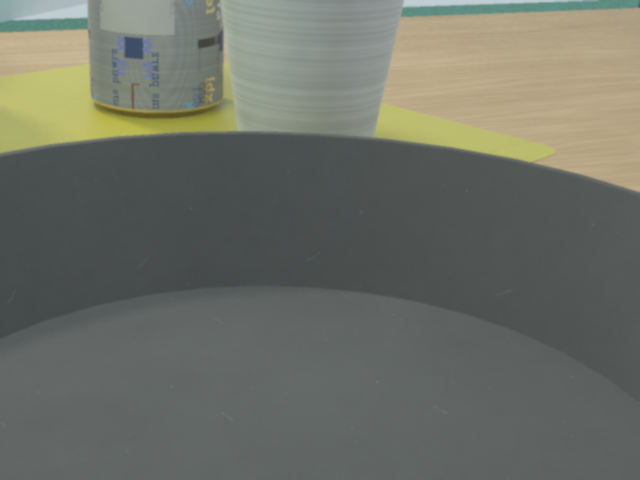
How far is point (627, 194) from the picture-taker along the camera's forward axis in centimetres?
29.0

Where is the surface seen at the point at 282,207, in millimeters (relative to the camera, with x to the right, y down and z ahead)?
(-12, -10, 324)

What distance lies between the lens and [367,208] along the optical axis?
0.323 m

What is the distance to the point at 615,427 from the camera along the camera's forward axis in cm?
25.3

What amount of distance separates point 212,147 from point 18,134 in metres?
0.181

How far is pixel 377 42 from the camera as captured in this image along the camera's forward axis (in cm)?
40.6

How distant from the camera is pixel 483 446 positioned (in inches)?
9.54

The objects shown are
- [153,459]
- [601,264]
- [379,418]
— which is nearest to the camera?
[153,459]

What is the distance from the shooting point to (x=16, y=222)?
29.3 centimetres

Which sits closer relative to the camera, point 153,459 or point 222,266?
point 153,459

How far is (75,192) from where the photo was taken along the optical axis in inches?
12.03

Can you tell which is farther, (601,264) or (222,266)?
(222,266)

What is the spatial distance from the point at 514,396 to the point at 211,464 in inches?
3.18

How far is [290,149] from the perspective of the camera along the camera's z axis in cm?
32.7

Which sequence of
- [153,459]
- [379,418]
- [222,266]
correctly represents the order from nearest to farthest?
1. [153,459]
2. [379,418]
3. [222,266]

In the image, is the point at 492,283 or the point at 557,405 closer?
the point at 557,405

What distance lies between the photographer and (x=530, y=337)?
0.971 ft

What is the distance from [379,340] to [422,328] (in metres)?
0.015

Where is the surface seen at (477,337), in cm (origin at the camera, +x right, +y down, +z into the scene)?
(4.4, 2.7, 29.4)

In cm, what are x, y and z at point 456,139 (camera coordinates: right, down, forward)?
(6.4, -4.7, 49.7)

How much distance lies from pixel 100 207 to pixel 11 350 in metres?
0.053

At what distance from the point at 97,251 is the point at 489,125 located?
0.892ft

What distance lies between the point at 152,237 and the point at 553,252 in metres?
0.117
